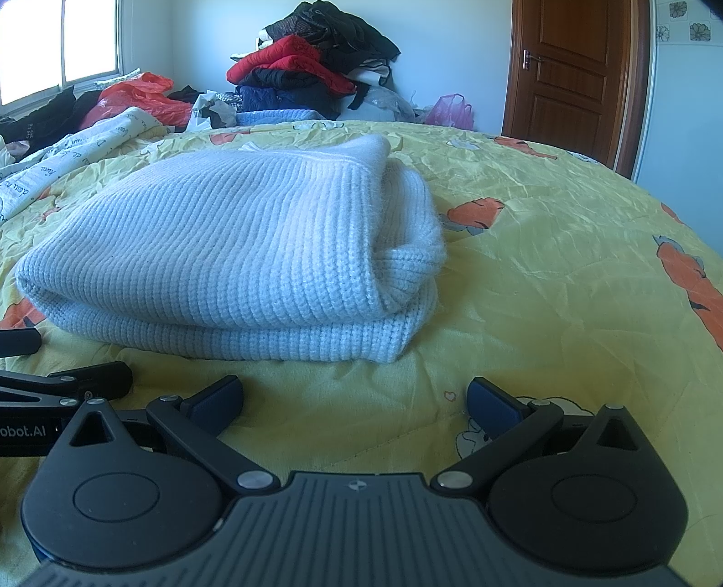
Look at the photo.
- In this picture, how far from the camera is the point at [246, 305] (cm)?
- 12.5 cm.
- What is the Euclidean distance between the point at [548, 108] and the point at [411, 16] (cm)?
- 110.8 cm.
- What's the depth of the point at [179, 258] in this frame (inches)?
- 5.2 in.
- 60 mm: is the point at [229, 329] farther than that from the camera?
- Yes.
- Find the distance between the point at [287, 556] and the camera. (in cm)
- 3.7 cm.
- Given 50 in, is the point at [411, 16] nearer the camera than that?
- No.
